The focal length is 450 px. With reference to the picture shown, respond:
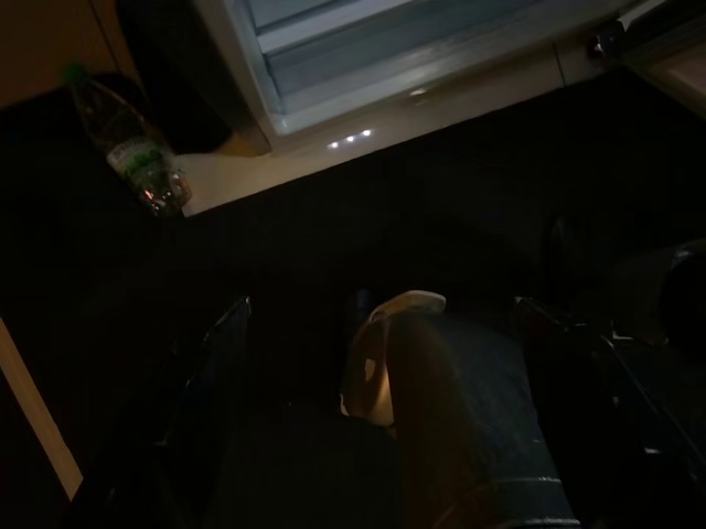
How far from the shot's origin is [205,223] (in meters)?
0.641

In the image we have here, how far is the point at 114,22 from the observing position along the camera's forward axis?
58.2 cm

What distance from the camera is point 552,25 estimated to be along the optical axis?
56.3 centimetres

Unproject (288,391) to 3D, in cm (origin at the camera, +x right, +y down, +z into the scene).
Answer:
(-10.2, 19.3, 67.6)

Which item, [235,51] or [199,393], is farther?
[235,51]

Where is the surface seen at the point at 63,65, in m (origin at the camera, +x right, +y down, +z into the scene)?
(-0.383, -0.260, 0.586)

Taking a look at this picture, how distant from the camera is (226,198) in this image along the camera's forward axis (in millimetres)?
639

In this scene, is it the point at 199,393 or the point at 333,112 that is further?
the point at 333,112

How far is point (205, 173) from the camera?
629 millimetres

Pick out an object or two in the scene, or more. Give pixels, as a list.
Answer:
- plastic water bottle (137, 154)

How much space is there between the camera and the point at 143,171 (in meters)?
0.562

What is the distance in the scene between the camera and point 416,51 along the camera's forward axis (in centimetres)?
48.5

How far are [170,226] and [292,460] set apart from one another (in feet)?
1.294

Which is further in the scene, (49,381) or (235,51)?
(49,381)

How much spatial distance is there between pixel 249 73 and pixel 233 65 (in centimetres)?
3.3

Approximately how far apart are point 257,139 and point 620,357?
479 mm

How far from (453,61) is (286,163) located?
26.2 centimetres

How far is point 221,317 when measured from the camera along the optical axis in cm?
8.9
